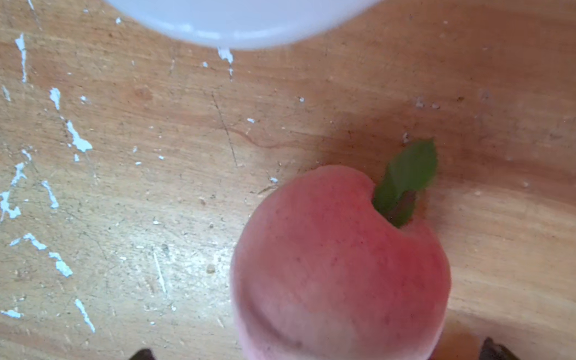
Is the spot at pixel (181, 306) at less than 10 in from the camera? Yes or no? Yes.
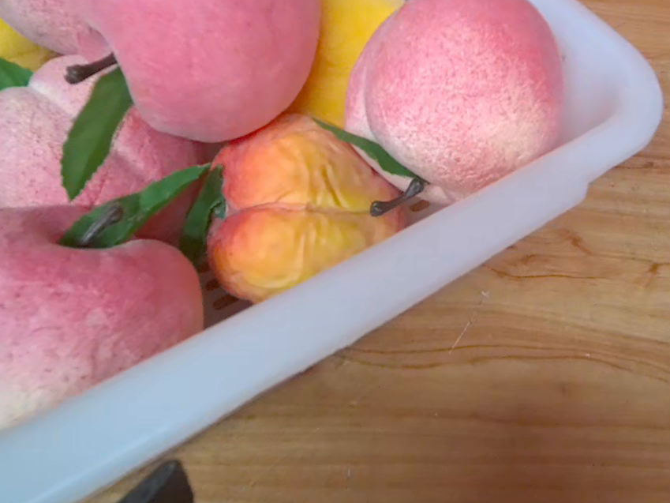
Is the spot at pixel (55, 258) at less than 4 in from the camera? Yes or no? No.
